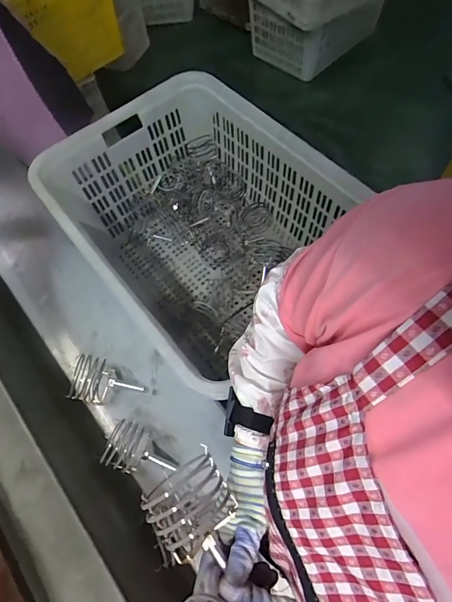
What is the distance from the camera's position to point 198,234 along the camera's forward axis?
1.241m

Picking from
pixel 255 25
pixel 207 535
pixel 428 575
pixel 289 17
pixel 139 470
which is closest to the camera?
pixel 428 575

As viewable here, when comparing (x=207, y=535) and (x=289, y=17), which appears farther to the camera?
(x=289, y=17)

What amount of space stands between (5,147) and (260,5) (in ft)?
3.950

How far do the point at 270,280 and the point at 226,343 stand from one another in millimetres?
669

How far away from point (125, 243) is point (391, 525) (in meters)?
1.185

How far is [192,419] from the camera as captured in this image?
755 mm

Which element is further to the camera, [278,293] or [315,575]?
[278,293]

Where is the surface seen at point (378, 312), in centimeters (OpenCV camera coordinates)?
(10.3, 0.8, 24.0)

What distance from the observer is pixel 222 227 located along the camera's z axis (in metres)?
1.208

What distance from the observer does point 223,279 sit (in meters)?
1.160

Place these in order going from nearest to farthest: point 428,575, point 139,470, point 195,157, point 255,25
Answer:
point 428,575 < point 139,470 < point 195,157 < point 255,25

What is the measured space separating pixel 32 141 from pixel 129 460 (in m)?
0.893

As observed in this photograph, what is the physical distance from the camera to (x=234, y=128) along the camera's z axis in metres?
0.992

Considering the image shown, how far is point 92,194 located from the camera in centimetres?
109.2

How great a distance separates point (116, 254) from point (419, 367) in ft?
3.875

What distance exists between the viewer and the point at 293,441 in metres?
0.300

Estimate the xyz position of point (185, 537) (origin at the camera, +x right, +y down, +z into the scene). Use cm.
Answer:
(-4.2, 24.6, 37.1)

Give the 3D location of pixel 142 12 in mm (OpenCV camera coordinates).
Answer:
(-454, -1571, 1939)

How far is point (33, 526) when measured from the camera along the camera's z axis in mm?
546

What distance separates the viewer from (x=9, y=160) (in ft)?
3.355

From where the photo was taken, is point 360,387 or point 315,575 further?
point 315,575

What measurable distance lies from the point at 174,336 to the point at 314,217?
0.547m
